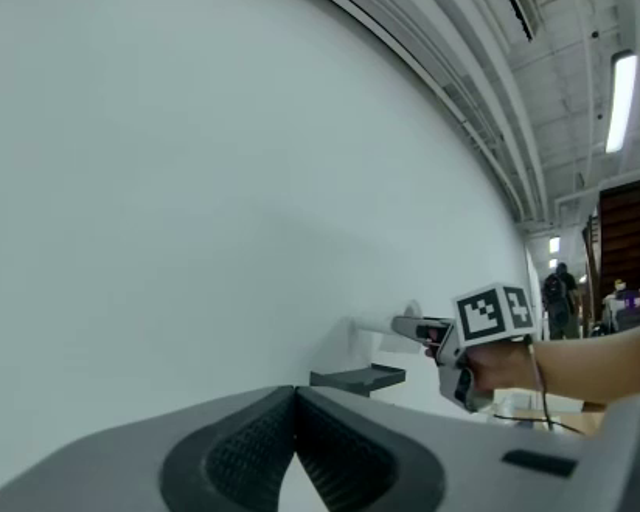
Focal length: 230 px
1. Depth comparison between the spot at pixel (185, 292) and the spot at pixel (174, 86): which is farther?
the spot at pixel (174, 86)
2. Compute the depth of the spot at pixel (272, 276) in camera coordinates.
roughly 38 centimeters
3. What's the depth to the spot at pixel (246, 238)?
roughly 36 centimeters
4. Compared with the spot at pixel (278, 258), is the spot at pixel (407, 228) closer to the camera? Write 1 for yes and 0 for no.
0
5. Find the distance between the spot at pixel (215, 107) and the camera.
roughly 37 centimeters
6. How far is it from the spot at pixel (272, 276) over to the spot at pixel (185, 292)?
roughly 14 centimeters
